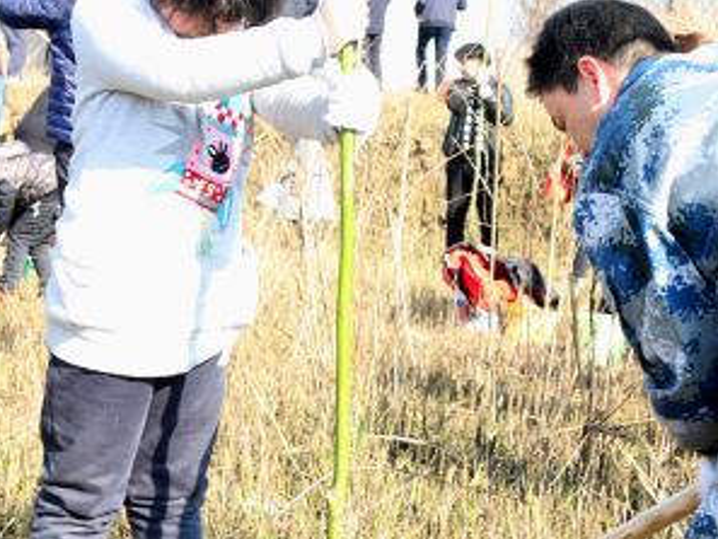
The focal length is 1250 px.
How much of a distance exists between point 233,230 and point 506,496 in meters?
1.32

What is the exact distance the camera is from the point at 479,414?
3735 mm

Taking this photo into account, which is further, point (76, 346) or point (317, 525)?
point (317, 525)

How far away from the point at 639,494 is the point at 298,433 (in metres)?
1.01

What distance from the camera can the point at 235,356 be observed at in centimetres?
454

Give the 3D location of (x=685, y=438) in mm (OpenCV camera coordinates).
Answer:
(441, 229, 1695)

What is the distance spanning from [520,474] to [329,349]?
25.6 inches

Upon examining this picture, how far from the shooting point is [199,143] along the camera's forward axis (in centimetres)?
230

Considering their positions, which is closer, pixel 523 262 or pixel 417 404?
pixel 417 404

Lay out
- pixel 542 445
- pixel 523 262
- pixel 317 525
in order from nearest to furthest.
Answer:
pixel 317 525 → pixel 542 445 → pixel 523 262

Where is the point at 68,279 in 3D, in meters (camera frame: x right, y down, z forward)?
(-0.52, 0.02, 2.24)

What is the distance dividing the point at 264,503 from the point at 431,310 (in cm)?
392

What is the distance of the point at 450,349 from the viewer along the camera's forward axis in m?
5.13

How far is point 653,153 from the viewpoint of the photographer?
5.16ft

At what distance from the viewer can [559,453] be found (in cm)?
366

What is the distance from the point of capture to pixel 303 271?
3558mm

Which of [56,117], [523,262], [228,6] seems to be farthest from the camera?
[523,262]

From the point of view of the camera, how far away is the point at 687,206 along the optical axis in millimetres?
1554

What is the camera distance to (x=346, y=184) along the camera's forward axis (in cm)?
210

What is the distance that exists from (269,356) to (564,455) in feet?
4.19

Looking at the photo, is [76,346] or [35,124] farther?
[35,124]

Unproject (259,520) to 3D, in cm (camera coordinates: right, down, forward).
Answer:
(-24, 62, 307)

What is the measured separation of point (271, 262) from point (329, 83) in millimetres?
1860
